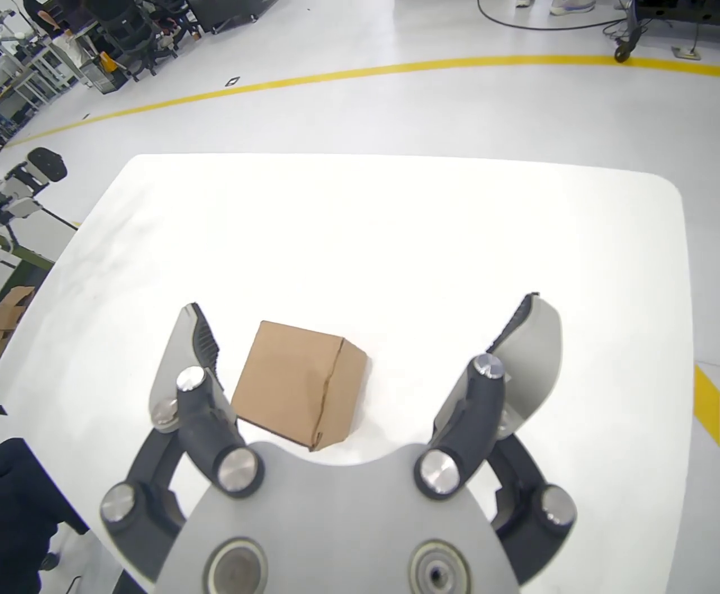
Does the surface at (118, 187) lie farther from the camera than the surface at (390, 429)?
Yep
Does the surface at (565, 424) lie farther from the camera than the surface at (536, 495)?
Yep
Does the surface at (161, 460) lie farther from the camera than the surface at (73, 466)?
Nope
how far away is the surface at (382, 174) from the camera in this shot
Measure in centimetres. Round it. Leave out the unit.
38
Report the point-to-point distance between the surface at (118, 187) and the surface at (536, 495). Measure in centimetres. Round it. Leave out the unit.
85
